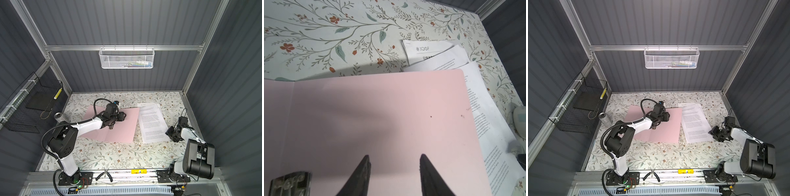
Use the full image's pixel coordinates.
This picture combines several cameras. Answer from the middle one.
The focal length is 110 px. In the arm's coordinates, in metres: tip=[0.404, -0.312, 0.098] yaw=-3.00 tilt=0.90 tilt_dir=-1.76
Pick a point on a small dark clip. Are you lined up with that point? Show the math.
Small dark clip: at (290, 183)
Where the gripper would land if lowered vertically: (379, 156)
Offset right in the picture ≈ -0.090 m
Offset up in the picture ≈ -0.024 m
Picture right, in the arm's axes = (cos(yaw), sin(yaw)) = (cos(-3.00), sin(-3.00)) = (-0.990, -0.141)
Picture up, in the arm's axes = (-sin(yaw), cos(yaw)) = (0.141, -0.990)
Move = offset right × picture right + offset up × picture up = -0.090 × (-0.990, -0.141) + (-0.024) × (0.141, -0.990) = (0.086, 0.036) m
Target = tip + move = (0.404, -0.312) + (0.086, 0.036) = (0.490, -0.276) m
Length of the move = √(0.086² + 0.036²) = 0.093 m
Lined up (within 0.02 m)? 0.093 ≥ 0.02, so no
